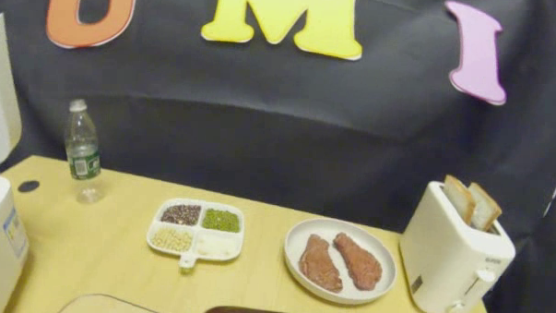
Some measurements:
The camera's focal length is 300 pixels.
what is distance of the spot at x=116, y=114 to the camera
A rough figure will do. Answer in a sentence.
That's 67 centimetres.
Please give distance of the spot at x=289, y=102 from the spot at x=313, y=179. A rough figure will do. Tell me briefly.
Looks like 21 centimetres.
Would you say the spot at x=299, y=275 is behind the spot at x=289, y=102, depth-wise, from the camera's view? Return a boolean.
false
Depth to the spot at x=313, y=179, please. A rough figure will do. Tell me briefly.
Estimated at 71 centimetres.
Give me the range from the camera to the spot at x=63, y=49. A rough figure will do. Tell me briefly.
Roughly 60 centimetres.
